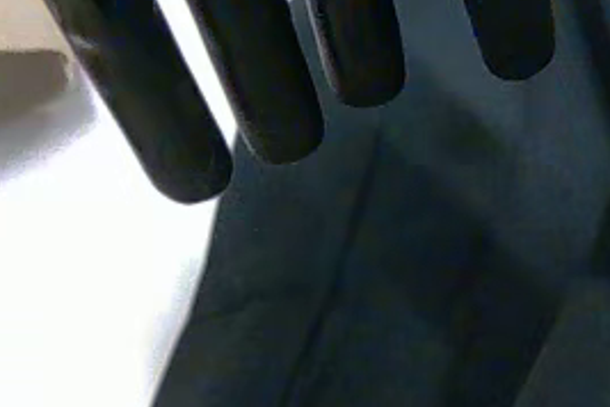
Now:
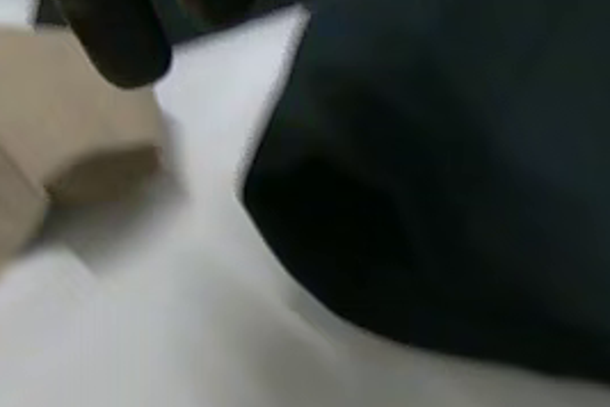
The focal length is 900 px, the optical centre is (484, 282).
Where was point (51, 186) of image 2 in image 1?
out of view
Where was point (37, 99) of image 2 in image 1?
out of view
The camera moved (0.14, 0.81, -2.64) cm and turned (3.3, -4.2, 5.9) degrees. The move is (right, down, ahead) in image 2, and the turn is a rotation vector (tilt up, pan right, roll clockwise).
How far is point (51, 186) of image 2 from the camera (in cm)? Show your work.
Match in image 1: out of view, so can't triangulate
Depth ≈ 27.1 cm
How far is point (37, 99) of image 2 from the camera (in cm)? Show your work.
Match in image 1: out of view, so can't triangulate
Depth ≈ 25.7 cm
